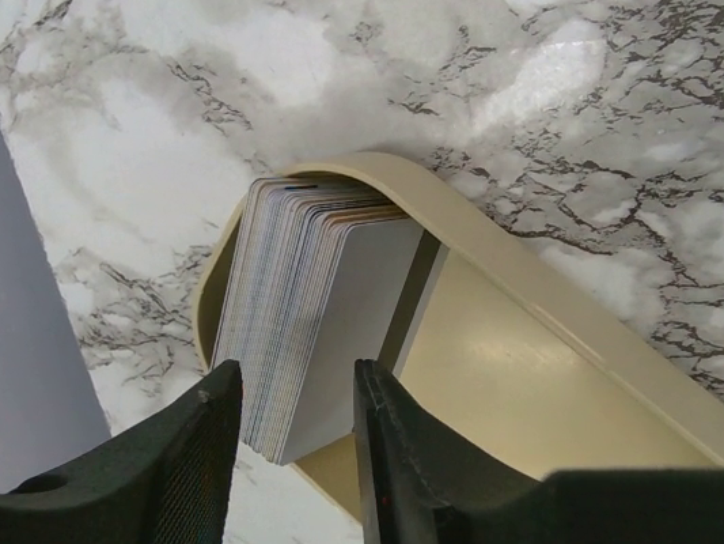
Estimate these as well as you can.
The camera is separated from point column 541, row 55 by 7 in.
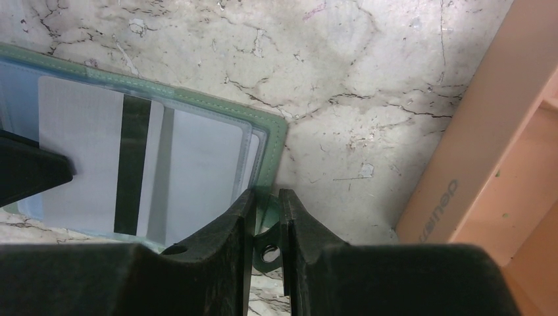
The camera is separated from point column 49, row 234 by 8 in.
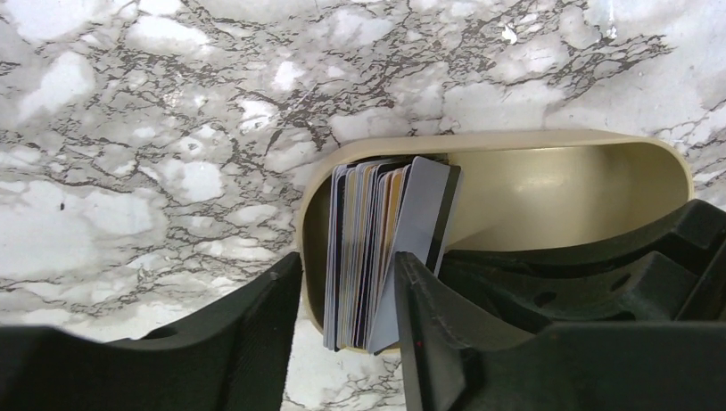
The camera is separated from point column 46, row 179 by 7 in.
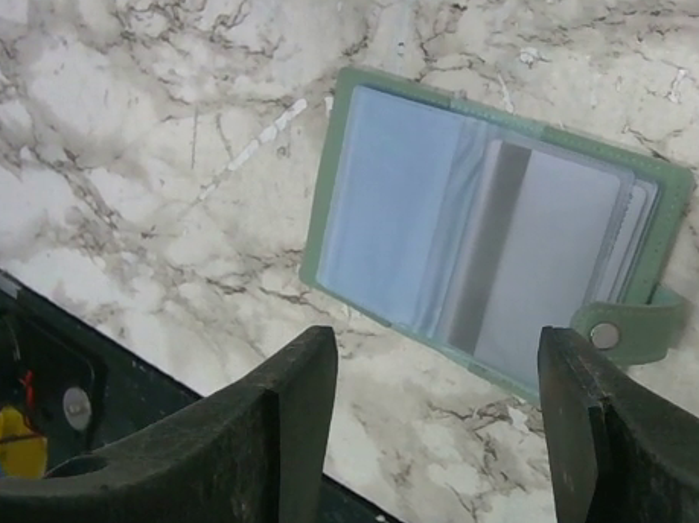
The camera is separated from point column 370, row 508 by 13 in.
